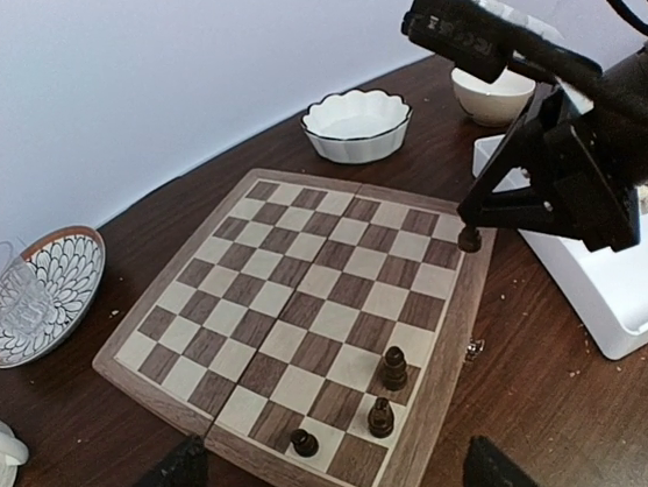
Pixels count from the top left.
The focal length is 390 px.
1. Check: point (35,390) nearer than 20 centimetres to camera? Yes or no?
no
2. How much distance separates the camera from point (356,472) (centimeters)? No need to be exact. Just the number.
21
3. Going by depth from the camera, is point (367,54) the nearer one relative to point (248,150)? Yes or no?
no
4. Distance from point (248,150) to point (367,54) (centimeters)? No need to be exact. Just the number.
30
